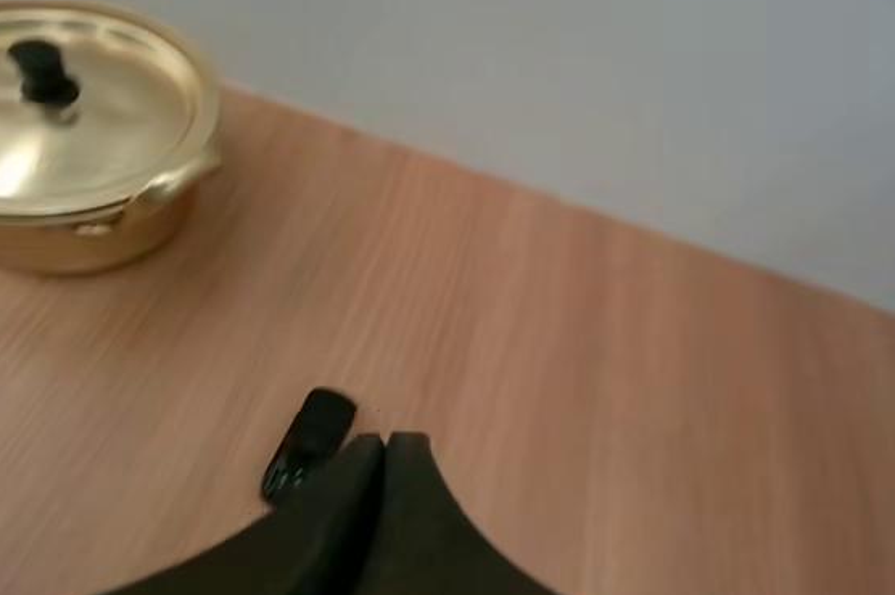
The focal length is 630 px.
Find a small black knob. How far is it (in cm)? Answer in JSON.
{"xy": [47, 86], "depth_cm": 30.9}
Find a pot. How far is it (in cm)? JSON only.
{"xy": [79, 106], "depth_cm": 32.2}
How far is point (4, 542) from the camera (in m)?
0.268
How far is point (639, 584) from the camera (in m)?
0.324
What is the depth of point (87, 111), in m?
0.322
